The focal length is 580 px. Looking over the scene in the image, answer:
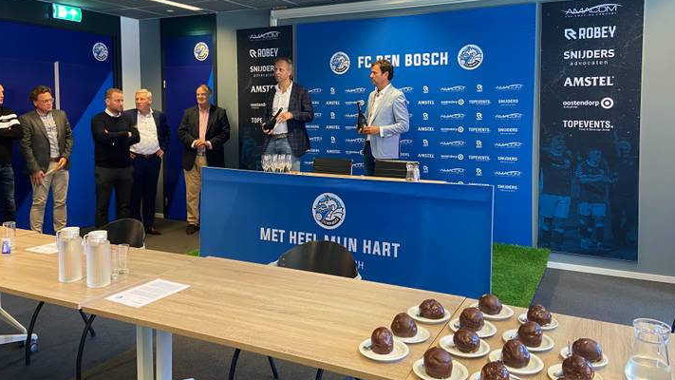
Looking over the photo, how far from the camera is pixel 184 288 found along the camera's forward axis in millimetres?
2257

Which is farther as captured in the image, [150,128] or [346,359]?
[150,128]

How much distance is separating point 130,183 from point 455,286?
4294 millimetres

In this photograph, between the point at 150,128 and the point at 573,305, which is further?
the point at 150,128

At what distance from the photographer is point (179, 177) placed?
786cm

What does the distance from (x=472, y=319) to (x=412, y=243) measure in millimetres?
2047

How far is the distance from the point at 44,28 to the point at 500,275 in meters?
5.75

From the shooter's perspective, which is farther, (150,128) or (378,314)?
(150,128)

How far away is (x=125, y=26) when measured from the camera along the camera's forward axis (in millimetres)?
7801

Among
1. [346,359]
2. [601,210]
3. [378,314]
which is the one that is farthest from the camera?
[601,210]

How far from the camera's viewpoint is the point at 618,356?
1.64 m

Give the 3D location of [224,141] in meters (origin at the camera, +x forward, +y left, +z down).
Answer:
(7.21, 1.40, -0.60)

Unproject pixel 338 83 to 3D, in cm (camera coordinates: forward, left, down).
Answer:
(672, -1, -123)

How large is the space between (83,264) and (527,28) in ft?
15.2

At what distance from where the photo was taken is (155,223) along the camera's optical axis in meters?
7.72

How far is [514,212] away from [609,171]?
3.14 feet

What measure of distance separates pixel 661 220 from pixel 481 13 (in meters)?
2.57

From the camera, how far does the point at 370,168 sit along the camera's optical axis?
5.61 meters

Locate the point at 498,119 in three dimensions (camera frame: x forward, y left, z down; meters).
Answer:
(5.85, -1.61, -0.71)

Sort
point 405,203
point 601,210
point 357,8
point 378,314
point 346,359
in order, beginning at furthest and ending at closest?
point 357,8, point 601,210, point 405,203, point 378,314, point 346,359

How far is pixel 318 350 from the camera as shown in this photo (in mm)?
1691

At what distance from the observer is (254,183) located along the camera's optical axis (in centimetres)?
436

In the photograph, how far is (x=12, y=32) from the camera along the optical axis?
6435mm
